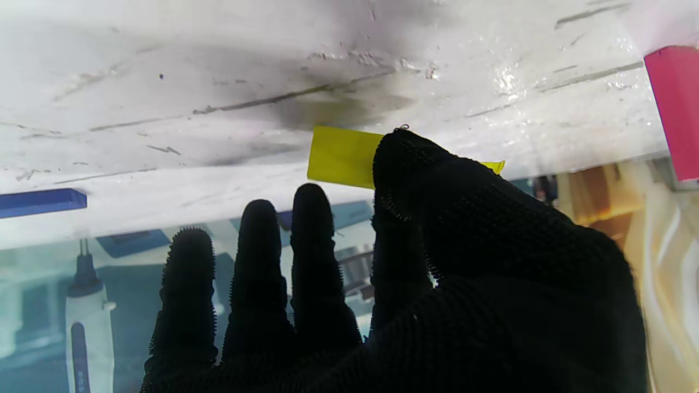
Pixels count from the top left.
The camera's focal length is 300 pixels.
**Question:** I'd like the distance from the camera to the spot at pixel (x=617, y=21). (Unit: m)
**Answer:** Depth: 0.074 metres.

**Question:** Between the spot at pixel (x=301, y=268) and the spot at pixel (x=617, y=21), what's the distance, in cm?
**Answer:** ~12.0 centimetres

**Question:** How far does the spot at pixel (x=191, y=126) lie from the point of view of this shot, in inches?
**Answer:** The spot at pixel (x=191, y=126) sits about 3.6 inches away.

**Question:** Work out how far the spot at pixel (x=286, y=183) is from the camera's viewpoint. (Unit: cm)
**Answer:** Depth: 21.3 centimetres.

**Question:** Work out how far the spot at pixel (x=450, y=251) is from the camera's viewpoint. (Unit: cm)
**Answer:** Looks like 6.5 centimetres.

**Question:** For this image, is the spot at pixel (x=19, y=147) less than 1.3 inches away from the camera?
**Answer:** no

